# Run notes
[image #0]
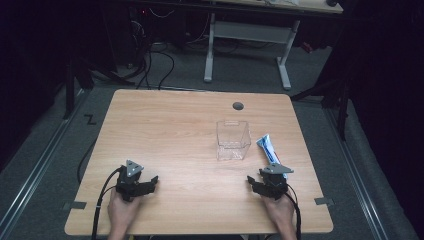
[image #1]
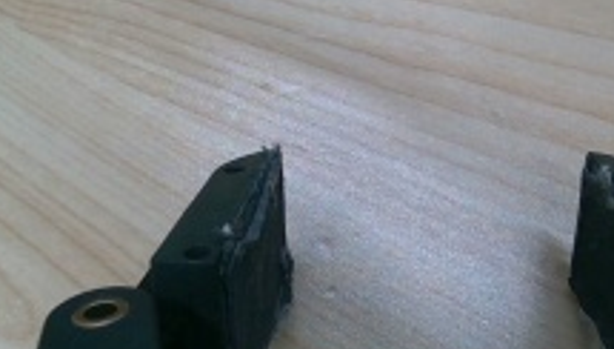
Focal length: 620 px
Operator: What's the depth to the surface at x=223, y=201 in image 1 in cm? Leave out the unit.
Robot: 8.1
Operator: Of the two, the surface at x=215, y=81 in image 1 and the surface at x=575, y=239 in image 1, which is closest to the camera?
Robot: surface at x=575, y=239 in image 1
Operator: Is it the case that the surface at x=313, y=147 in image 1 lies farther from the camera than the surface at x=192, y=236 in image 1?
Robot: yes
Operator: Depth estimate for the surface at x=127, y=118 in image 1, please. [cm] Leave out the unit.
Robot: 12.9
